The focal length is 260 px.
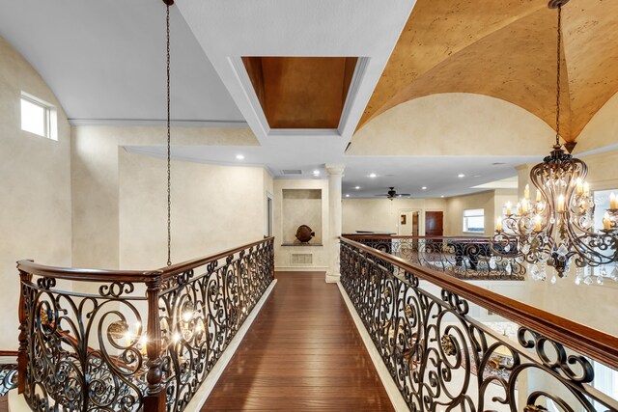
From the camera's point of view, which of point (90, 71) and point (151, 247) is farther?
point (151, 247)

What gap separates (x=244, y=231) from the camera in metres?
5.77

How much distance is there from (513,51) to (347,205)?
9659mm

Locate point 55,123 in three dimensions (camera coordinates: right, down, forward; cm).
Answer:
(-398, -130, 408)

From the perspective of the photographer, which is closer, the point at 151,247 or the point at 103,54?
the point at 103,54

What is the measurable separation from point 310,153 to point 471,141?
2.95 m

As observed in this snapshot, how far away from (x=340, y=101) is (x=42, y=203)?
181 inches

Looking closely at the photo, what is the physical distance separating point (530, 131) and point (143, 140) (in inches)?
267

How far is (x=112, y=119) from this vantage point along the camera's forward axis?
4.27 meters

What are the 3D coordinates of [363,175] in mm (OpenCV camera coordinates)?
(1457, -825, 6945)

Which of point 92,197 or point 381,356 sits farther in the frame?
point 92,197

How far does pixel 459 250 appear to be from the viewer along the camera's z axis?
22.2 feet

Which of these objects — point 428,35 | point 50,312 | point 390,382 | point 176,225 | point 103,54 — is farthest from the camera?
point 176,225

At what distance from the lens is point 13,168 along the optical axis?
11.4 feet

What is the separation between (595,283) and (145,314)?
8281mm

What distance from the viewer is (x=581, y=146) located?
4477mm

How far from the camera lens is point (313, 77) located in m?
2.98

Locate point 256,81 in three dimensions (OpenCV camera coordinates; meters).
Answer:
(-0.55, -1.31, 2.73)

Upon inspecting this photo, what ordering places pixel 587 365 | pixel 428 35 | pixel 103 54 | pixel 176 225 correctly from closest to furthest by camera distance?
pixel 587 365 < pixel 428 35 < pixel 103 54 < pixel 176 225

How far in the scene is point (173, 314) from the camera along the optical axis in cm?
175

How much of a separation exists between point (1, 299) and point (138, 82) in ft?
11.0

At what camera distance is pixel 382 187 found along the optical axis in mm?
9477

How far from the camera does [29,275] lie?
1873 millimetres
